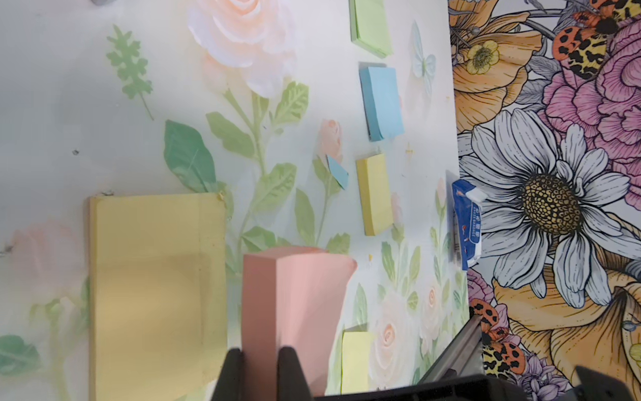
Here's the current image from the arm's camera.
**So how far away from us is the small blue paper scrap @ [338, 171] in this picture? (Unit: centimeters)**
Roughly 34.0 cm.

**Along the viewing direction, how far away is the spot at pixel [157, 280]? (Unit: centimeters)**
It's roughly 17.9 cm from the lens.

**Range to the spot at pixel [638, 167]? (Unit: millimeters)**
643 mm, roughly.

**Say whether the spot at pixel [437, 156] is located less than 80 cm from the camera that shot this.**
Yes.

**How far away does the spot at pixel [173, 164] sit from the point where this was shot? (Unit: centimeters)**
The camera is 18.9 cm from the spot at pixel [173, 164].

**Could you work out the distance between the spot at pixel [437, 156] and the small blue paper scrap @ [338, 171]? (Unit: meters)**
Somewhere around 0.317 m.

